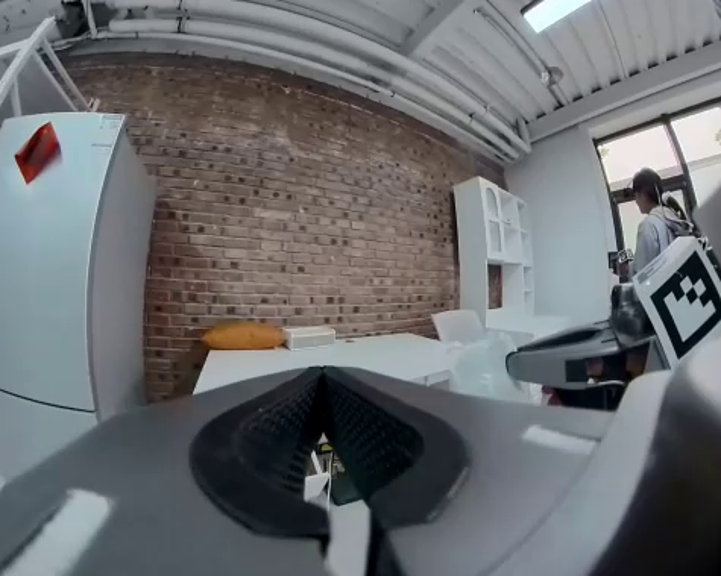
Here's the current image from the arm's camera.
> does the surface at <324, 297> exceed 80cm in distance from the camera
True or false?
true
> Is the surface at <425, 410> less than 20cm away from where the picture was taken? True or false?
true
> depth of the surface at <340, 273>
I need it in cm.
about 139.0cm
